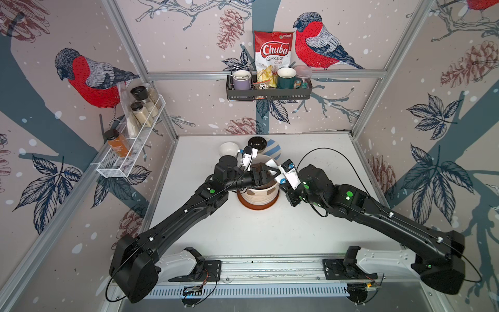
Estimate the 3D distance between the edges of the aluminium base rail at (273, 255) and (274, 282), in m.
0.094
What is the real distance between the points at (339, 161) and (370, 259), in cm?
58.8
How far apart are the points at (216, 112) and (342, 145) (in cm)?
81.1
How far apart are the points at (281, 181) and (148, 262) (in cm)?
45.3
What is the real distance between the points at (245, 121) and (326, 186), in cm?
80.2
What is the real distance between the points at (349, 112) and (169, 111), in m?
1.117
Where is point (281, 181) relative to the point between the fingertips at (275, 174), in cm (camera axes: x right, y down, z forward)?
2.2, 2.3, -0.3
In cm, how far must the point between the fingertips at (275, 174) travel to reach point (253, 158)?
9.8
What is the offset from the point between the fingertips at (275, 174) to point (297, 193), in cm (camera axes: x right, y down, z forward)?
6.1, 4.6, -9.1
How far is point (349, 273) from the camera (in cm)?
66.3
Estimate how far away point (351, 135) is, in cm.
126.4
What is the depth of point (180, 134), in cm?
126.2
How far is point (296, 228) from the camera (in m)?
0.854
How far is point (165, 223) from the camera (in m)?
0.460
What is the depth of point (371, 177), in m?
1.084
